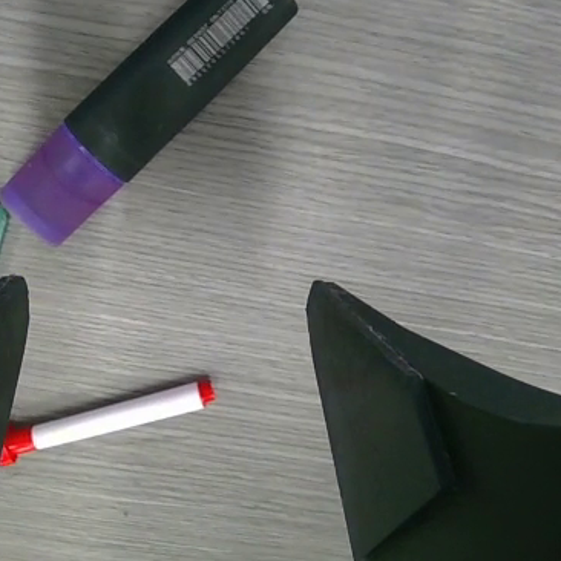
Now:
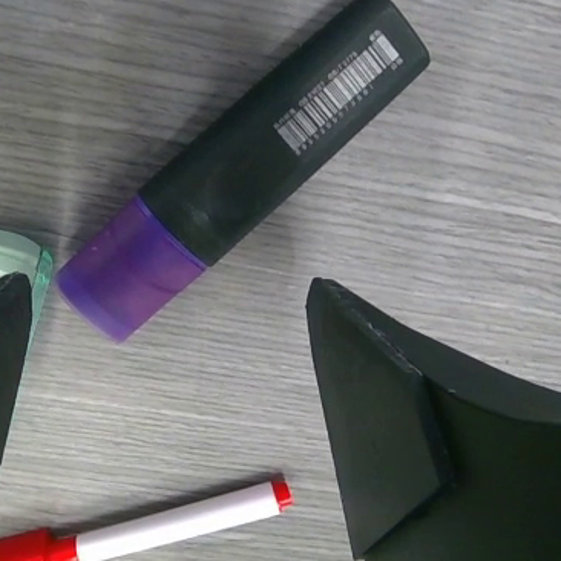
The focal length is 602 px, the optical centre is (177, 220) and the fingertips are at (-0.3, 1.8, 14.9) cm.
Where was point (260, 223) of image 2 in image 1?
[168, 146]
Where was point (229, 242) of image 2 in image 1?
[140, 161]
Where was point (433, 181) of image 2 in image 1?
[316, 113]
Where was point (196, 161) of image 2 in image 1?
[108, 93]
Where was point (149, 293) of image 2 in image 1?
[75, 203]
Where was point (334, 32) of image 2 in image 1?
out of view
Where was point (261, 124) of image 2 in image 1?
[157, 61]
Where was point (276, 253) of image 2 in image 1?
[188, 176]
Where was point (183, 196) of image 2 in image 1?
[97, 121]
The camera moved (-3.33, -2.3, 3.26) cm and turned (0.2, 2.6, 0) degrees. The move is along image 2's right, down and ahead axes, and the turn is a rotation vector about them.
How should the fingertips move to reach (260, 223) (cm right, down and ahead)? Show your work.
In image 1: (168, 146)
Lens distortion: small
Corrected for the turn = (168, 146) rotated by (-0.2, -2.6, 0) degrees = (141, 148)
Disparity in x = 141 - 260 = -119 px
Pixels from centre = 141 - 177 = -36 px
Depth = (focal length × move right - pixels from centre × move ahead) / disparity = (602 × (-3.33) - (-36) × 3.26) / (-119) = (-2004.66 - (-117.36)) / (-119) = -1887.3 / (-119) = 15.9 cm
Right of the camera = (x - centre x) × depth / focal length = (260 - 177) × 15.9 / 602 = 2.2 cm
Down from the camera = (y - centre y) × depth / focal length = (223 - 220) × 15.9 / 602 = 0.1 cm
Offset = (right, down, depth) - fingertips = (2.2, 0.1, 15.9) - (-0.3, 1.8, 14.9) = (2.5, -1.7, 1.0) cm
Between the fingers? no
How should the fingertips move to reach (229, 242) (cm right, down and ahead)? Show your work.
In image 1: (140, 161)
Lens distortion: small
Corrected for the turn = (140, 161) rotated by (-0.2, -2.6, 0) degrees = (113, 163)
Disparity in x = 113 - 229 = -116 px
Pixels from centre = 113 - 177 = -64 px
Depth = (focal length × move right - pixels from centre × move ahead) / disparity = (602 × (-3.33) - (-64) × 3.26) / (-116) = (-2004.66 - (-208.64)) / (-116) = -1796.02 / (-116) = 15.5 cm
Right of the camera = (x - centre x) × depth / focal length = (229 - 177) × 15.5 / 602 = 1.3 cm
Down from the camera = (y - centre y) × depth / focal length = (242 - 220) × 15.5 / 602 = 0.6 cm
Offset = (right, down, depth) - fingertips = (1.3, 0.6, 15.5) - (-0.3, 1.8, 14.9) = (1.6, -1.2, 0.6) cm
Between the fingers? maybe
